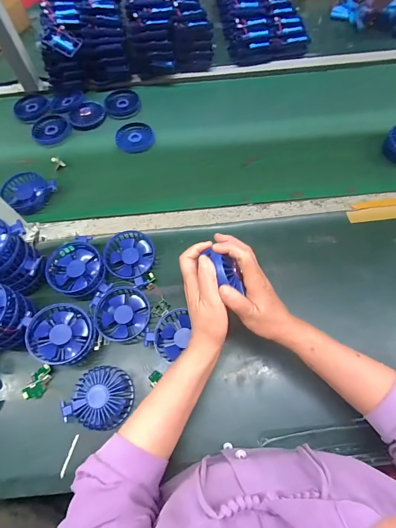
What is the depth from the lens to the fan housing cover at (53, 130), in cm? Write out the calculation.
Edge pixels: (31, 130), (71, 130)
Real size parallel to the image plane ≈ 9.2 cm
Size in the image = 71 - 31 = 40 px
Focal length ≈ 300 px
Depth = focal length · real size / size in the image = 300 · 9.2 / 40 = 69.0 cm
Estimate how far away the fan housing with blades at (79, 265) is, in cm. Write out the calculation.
Edge pixels: (45, 268), (106, 269)
Real size parallel to the image plane ≈ 10.4 cm
Size in the image = √((106 - 45)² + (269 - 268)²) = 61 px
Depth = focal length · real size / size in the image = 300 · 10.4 / 61 = 51.1 cm
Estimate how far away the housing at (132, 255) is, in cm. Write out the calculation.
Edge pixels: (136, 230), (136, 285)
Real size parallel to the image plane ≈ 9.8 cm
Size in the image = 285 - 230 = 55 px
Depth = focal length · real size / size in the image = 300 · 9.8 / 55 = 53.5 cm
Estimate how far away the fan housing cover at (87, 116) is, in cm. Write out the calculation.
Edge pixels: (68, 116), (106, 116)
Real size parallel to the image plane ≈ 9.1 cm
Size in the image = 106 - 68 = 38 px
Depth = focal length · real size / size in the image = 300 · 9.1 / 38 = 71.8 cm
